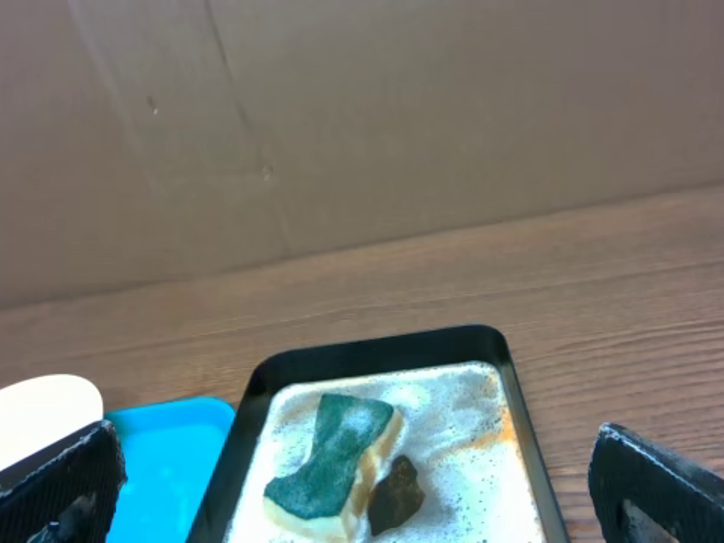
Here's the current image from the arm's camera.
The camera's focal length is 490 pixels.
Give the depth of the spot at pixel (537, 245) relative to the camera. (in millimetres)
534 millimetres
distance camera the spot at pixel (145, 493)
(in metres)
0.333 metres
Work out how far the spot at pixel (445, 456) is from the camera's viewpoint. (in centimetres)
29.6 centimetres
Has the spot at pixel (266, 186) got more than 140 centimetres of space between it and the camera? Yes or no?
No
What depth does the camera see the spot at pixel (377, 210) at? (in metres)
0.611 metres
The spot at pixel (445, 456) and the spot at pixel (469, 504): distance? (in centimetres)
3.5 centimetres
